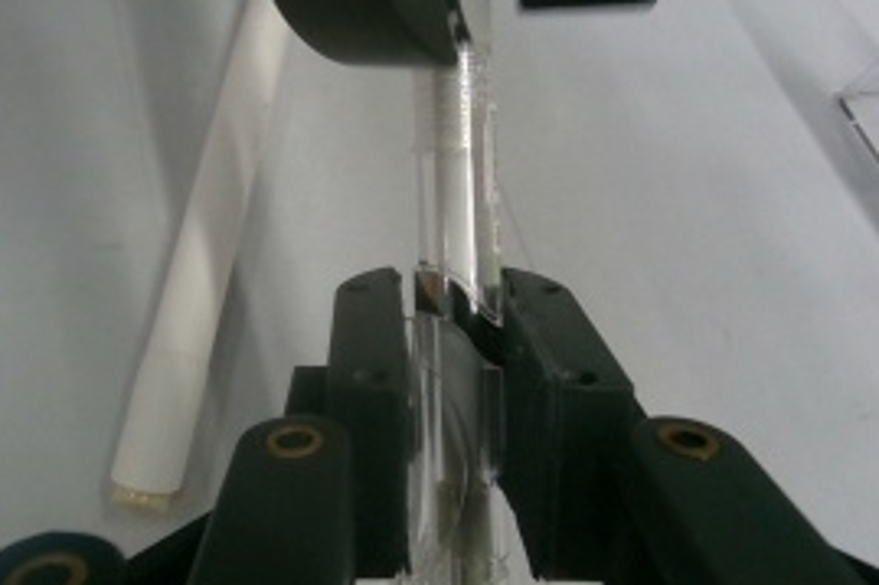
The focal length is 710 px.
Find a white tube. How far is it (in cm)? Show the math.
Position in the image: (171, 377)
Edges: (180, 239), (237, 253)
Span in pixels = √((237 - 180)² + (253 - 239)²) = 59 px
Actual span ≈ 1.2 cm
Depth = focal length × actual span / span in pixels = 710 × 1.2 / 59 = 14.4 cm
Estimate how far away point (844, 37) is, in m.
0.288
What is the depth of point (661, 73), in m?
0.242
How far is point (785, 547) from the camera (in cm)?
5.1
